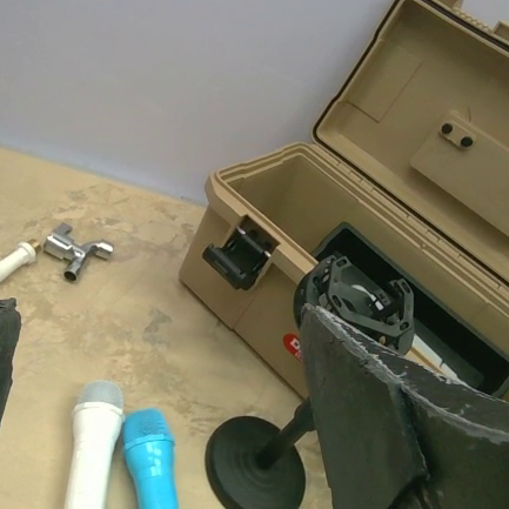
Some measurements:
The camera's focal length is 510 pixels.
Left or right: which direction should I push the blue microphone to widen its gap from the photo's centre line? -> Left.
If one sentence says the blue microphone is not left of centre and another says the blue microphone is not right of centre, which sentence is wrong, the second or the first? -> The first.
